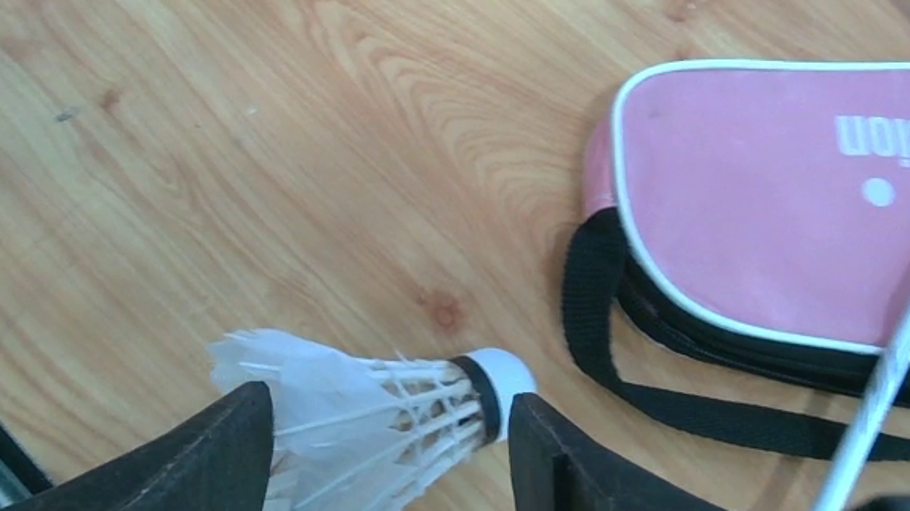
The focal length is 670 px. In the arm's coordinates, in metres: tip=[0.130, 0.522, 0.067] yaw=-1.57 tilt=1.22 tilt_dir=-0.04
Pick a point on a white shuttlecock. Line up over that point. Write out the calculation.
White shuttlecock: pixel (361, 418)
Spot straight below the gripper: (385, 408)
Error right in the image ≈ -0.006 m
Error up in the image ≈ -0.002 m
Image right, in the arm's axes = (cos(yaw), sin(yaw)) = (cos(-1.57), sin(-1.57)) = (0.001, -1.000)
Image up, in the arm's axes = (-sin(yaw), cos(yaw)) = (1.000, 0.001)
Move = error right × image right + error up × image up = -0.006 × (0.001, -1.000) + (-0.002) × (1.000, 0.001) = (-0.002, 0.006) m
Target = tip + move = (0.130, 0.522) + (-0.002, 0.006) = (0.128, 0.528) m
Length of the move = √((-0.002)² + 0.006²) = 0.006 m
Already lined up (within 0.02 m)? 0.006 < 0.02, so yes
